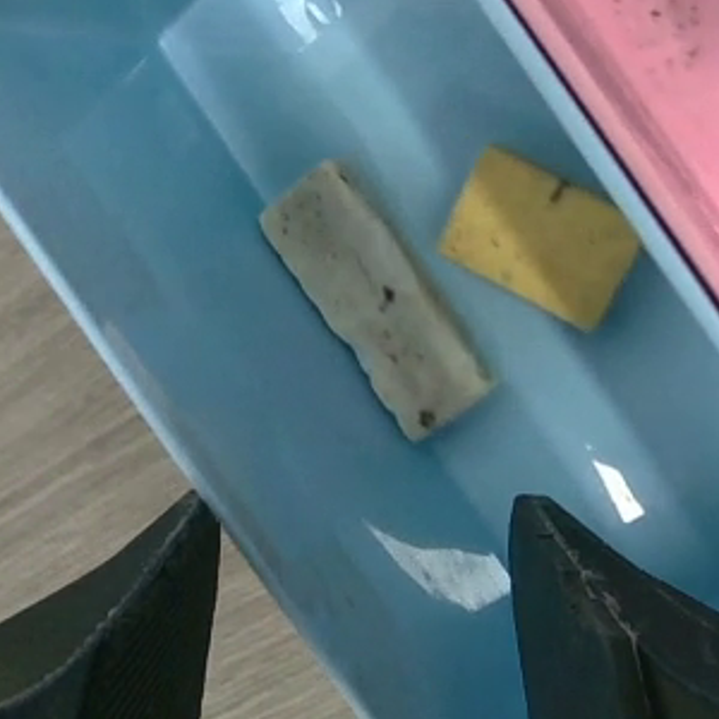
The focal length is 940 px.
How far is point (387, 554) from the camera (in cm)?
16.5
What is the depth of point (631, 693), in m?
0.08
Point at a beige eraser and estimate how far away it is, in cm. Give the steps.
Position in the image: (358, 274)
Opposite edges: (296, 185), (456, 415)
Size in the image = √((456 - 296)² + (415 - 185)²) = 280 px
Real size ≈ 5.4 cm
Distance from the camera = focal length × real size / size in the image = 940 × 5.4 / 280 = 18.1 cm
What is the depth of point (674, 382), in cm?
17.5
